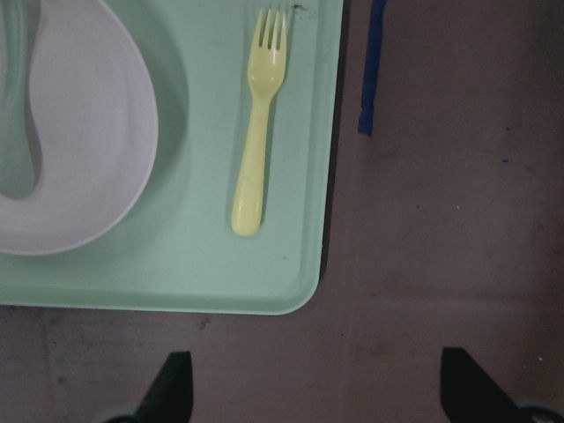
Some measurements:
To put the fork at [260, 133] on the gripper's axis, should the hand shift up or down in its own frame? up
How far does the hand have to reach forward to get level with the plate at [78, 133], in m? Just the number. 0.139
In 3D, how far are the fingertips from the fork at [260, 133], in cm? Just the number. 17.6
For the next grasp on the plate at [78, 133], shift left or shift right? left
